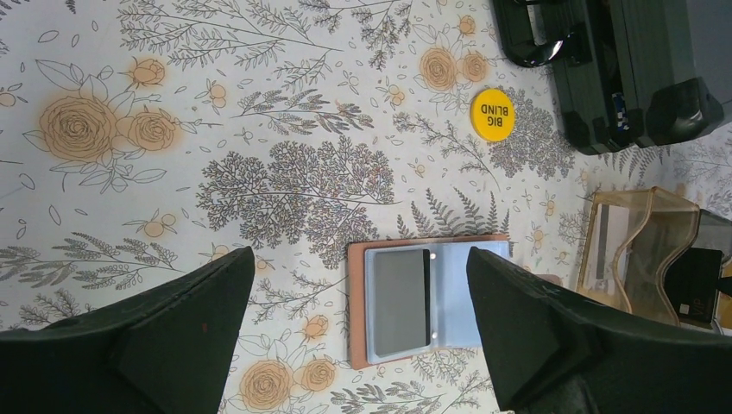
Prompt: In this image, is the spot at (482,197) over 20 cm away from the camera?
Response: yes

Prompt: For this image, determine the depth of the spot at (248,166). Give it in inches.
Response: 10.8 in

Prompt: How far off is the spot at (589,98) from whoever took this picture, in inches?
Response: 14.0 in

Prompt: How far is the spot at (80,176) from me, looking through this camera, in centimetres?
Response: 23.5 cm

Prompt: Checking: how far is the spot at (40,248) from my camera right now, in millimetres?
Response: 228 mm

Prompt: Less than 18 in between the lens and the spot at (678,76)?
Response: yes

